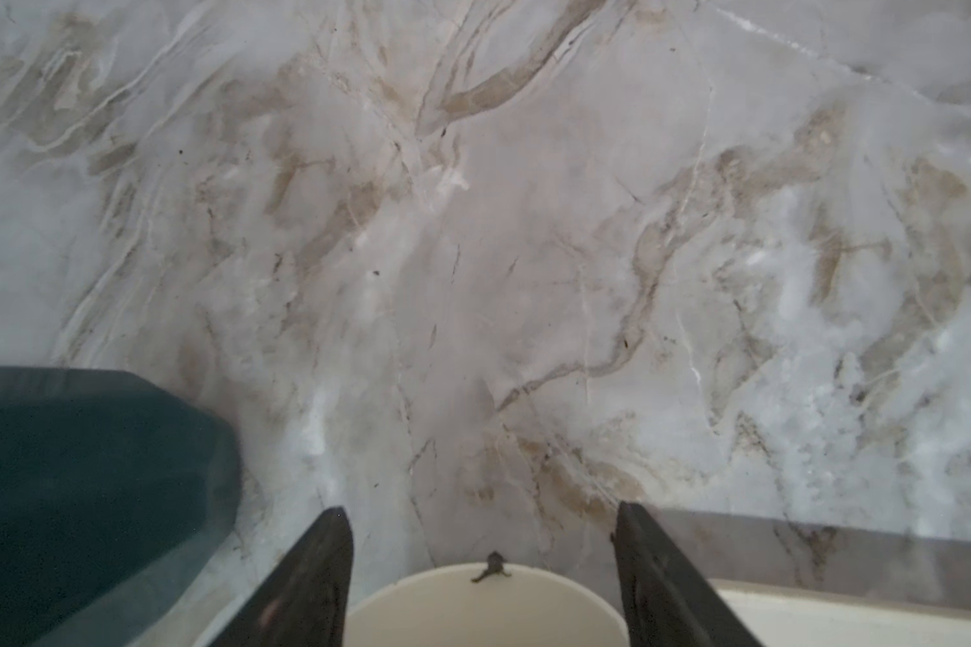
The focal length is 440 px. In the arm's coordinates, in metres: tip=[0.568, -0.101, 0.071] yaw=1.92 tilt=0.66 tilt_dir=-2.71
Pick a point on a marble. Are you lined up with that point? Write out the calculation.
Marble: at (550, 242)
Going straight down, the gripper lands at: (499, 472)
Error right in the picture ≈ 0.019 m
Error up in the picture ≈ 0.073 m
Picture right, in the arm's axes = (cos(yaw), sin(yaw)) = (cos(1.92), sin(1.92)) = (-0.342, 0.940)
Picture up, in the arm's axes = (-sin(yaw), cos(yaw)) = (-0.940, -0.342)
Move = error right * picture right + error up * picture up = 0.019 * (-0.342, 0.940) + 0.073 * (-0.940, -0.342) = (-0.075, -0.007) m
Target = tip + move = (0.568, -0.101) + (-0.075, -0.007) = (0.493, -0.108) m
Length of the move = sqrt((-0.075)^2 + (-0.007)^2) = 0.075 m
Lined up (within 0.02 m)? 0.075 >= 0.02, so no
